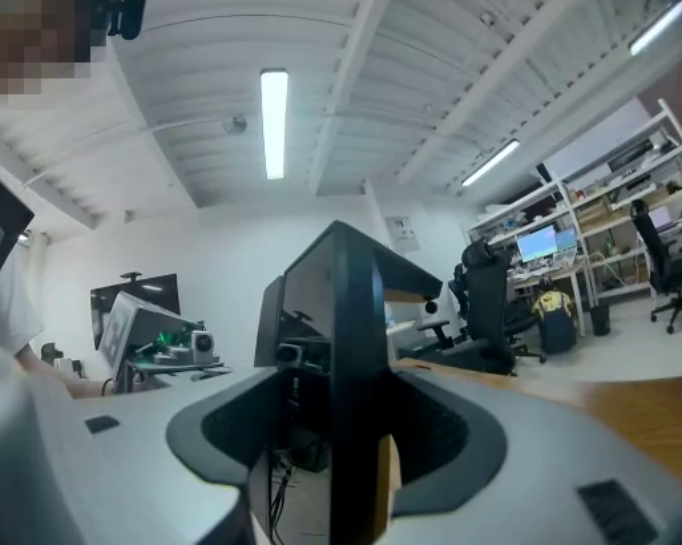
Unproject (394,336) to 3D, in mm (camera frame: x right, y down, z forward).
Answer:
(541, 653, 1956)

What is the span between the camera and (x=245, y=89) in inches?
49.83

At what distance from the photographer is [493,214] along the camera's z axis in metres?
3.10

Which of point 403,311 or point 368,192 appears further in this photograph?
point 368,192

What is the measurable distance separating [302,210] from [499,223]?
12.442 feet

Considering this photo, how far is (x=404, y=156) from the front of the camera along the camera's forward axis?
2.76 meters

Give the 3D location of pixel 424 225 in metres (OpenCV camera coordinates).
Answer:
(1.434, -0.801, 3.248)

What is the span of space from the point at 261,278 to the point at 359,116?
220.3 cm

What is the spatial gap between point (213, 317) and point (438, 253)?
3506mm

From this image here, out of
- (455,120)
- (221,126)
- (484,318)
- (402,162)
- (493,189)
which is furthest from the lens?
(493,189)

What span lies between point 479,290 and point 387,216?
6.986 ft

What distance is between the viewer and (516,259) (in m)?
2.65

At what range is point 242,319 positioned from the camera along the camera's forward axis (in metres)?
2.29

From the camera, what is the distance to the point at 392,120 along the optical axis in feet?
6.61

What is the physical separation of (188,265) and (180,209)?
2.951 feet

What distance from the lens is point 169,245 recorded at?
7.267 ft

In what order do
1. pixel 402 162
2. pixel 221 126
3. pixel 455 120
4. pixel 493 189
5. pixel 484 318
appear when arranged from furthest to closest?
1. pixel 493 189
2. pixel 402 162
3. pixel 455 120
4. pixel 221 126
5. pixel 484 318

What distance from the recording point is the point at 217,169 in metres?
2.09

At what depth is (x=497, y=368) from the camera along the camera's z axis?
2.888ft

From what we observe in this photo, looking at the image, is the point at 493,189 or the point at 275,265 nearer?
the point at 275,265

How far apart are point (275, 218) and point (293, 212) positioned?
0.910 ft

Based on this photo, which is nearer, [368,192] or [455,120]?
[455,120]

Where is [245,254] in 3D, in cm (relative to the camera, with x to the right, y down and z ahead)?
(-127.0, -23.7, 248.9)
